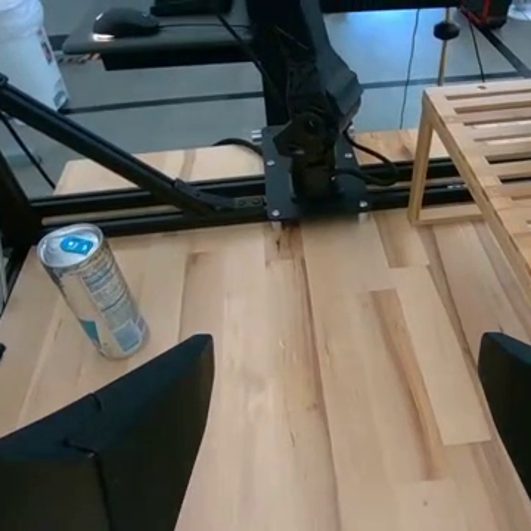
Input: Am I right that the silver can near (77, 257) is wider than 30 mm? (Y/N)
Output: Y
